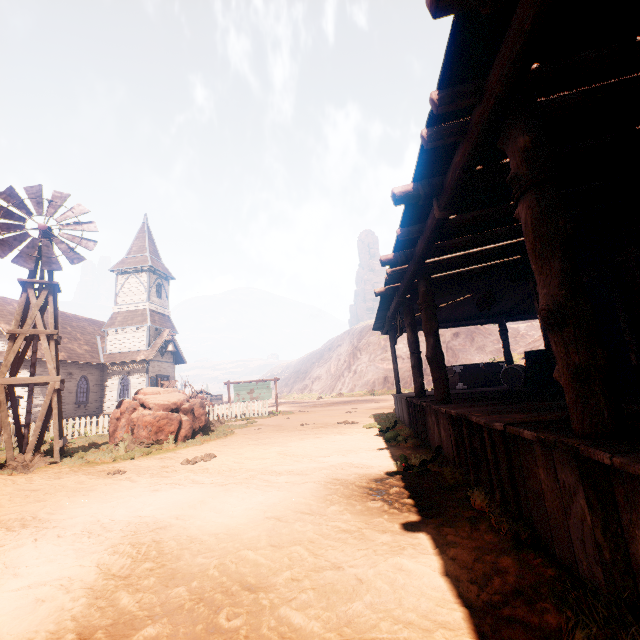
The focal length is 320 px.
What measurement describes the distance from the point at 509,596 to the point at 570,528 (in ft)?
2.08

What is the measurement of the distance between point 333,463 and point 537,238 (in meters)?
5.29

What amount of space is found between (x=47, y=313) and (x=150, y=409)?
78.7 feet

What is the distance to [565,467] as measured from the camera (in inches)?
87.3

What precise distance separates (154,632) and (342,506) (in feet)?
7.63

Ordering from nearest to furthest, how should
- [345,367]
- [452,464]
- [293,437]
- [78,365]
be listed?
[452,464]
[293,437]
[78,365]
[345,367]

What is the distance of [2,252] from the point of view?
30.5 ft

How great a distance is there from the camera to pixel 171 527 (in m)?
3.78

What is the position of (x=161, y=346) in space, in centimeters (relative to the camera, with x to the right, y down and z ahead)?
(-1439, 241, 2905)

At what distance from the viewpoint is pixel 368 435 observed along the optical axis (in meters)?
9.22

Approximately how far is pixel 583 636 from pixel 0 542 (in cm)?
569

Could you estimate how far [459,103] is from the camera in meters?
2.50

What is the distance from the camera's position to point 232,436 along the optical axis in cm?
1166

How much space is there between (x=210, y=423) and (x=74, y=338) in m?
21.3

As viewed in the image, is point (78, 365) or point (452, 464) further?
point (78, 365)

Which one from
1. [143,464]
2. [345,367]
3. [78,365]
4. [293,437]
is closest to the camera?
[143,464]

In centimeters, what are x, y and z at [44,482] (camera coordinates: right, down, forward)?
(-579, 342, 673)

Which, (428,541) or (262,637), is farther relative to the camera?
(428,541)

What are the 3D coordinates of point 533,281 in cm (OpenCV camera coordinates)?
(605, -109, 907)

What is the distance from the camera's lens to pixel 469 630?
6.12 feet

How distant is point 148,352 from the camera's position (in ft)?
87.5

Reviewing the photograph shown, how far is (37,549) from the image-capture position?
351 centimetres

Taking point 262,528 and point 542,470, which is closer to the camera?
point 542,470
